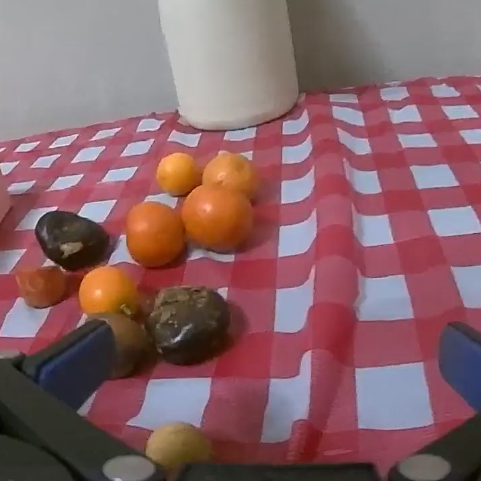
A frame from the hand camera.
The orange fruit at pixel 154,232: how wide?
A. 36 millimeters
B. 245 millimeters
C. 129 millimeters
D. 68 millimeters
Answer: A.
